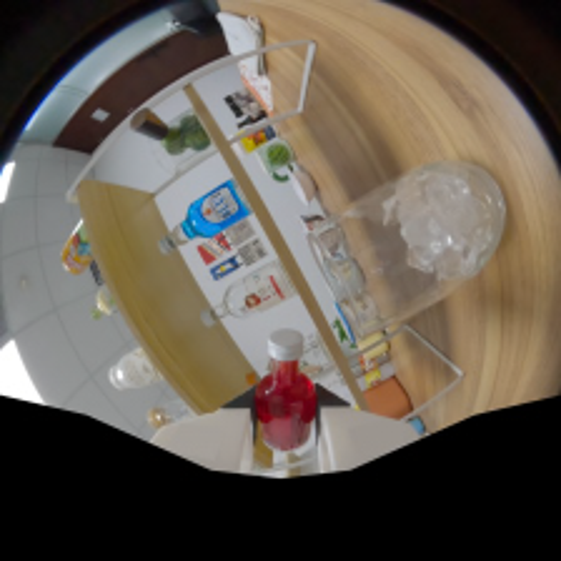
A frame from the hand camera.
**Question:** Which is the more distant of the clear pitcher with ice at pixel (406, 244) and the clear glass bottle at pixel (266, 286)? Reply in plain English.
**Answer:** I think the clear glass bottle.

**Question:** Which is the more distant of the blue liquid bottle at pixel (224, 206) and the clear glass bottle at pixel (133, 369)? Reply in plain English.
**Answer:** The clear glass bottle, it's more distant.

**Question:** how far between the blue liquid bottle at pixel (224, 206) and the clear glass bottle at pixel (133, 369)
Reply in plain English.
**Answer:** I get 226 millimeters.

